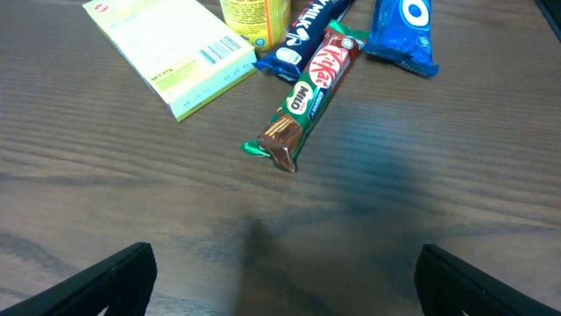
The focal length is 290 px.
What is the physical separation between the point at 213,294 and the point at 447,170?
16.7 cm

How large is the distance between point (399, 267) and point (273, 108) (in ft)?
0.451

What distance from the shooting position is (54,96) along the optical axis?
0.236m

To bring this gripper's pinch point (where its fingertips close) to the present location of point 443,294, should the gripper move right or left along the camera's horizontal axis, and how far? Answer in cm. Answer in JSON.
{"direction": "right", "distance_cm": 4.6}

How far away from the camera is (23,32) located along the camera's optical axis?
0.904ft

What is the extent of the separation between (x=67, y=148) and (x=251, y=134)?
0.138 metres

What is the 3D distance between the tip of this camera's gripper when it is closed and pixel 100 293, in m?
0.051

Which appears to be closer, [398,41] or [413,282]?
[413,282]

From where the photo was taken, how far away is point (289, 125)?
188 millimetres

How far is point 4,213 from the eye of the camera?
0.622ft

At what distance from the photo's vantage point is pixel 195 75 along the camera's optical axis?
20.4 centimetres

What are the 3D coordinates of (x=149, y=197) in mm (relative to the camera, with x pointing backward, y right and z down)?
(-190, -89, 27)

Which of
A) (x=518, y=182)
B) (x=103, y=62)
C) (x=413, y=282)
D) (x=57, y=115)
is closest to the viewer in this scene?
(x=413, y=282)

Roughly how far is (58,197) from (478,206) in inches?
10.93

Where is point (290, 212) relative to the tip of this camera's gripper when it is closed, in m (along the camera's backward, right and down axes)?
(-0.086, 0.006, 0.001)

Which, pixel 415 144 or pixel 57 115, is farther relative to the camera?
pixel 57 115

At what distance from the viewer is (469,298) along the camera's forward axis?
0.069 m

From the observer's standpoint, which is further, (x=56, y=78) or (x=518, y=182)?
(x=56, y=78)

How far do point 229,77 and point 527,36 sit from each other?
25.6cm

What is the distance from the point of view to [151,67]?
0.209 metres

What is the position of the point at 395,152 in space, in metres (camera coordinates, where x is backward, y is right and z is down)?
(-0.197, 0.078, -0.004)

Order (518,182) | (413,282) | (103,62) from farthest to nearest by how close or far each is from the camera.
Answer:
(103,62) → (518,182) → (413,282)

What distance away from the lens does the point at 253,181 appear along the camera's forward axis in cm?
19.2

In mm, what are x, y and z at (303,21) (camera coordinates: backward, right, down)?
(-228, 17, -109)

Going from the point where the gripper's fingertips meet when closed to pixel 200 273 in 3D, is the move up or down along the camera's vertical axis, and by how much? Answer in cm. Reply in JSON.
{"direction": "down", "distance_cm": 3.4}

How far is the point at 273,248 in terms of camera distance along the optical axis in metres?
0.172

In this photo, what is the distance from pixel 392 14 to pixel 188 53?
0.510 ft
